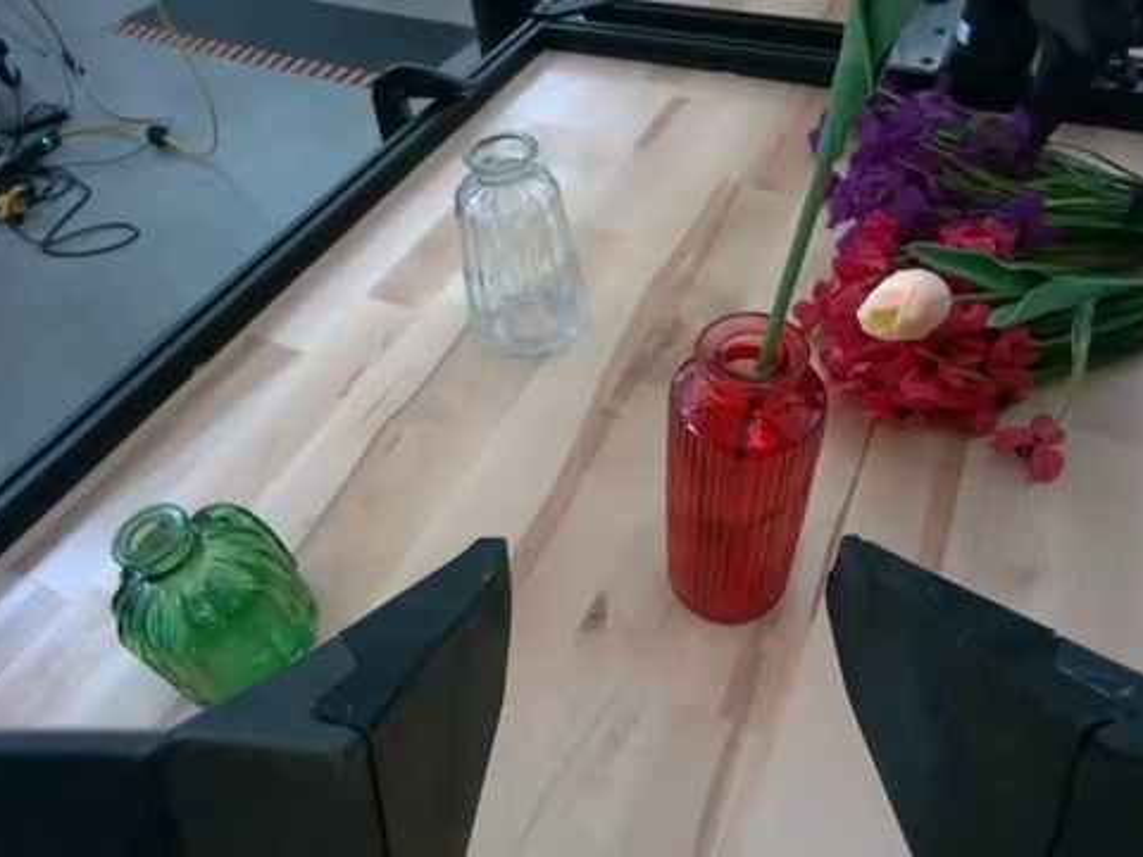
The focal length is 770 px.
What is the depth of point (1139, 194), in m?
0.369
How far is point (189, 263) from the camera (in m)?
1.960
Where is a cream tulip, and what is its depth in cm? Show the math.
Pixel: (906, 308)
Edge pixels: (881, 283), (929, 332)
Apparent span = √((929 - 881)² + (332 - 283)²) = 69 px
Real span ≈ 3.0 cm
Distance = focal length × real span / apparent span = 770 × 3.0 / 69 = 33.5 cm
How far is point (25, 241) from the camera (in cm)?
207.6
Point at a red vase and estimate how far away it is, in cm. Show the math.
Pixel: (746, 420)
Edge pixels: (669, 465), (814, 472)
Apparent span = √((814 - 669)² + (472 - 465)²) = 145 px
Real span ≈ 4.8 cm
Distance = focal length × real span / apparent span = 770 × 4.8 / 145 = 25.5 cm
